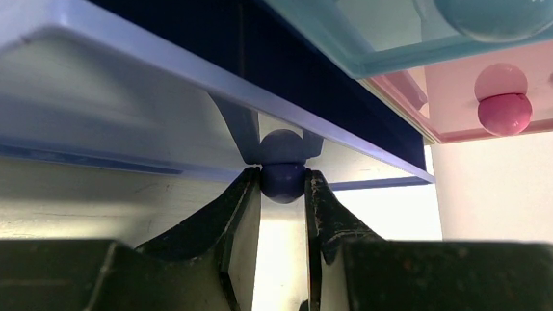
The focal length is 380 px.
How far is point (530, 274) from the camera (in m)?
0.03
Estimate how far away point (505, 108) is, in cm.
15.0
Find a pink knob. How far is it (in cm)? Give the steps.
Location: (506, 115)
Edge pixels: (502, 94), (509, 135)
Span in the image = √((509 - 502)² + (135 - 94)²) = 42 px
Physical span ≈ 1.7 cm
Distance = focal length · physical span / span in the image = 380 · 1.7 / 42 = 15.4 cm
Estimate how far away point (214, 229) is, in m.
0.09
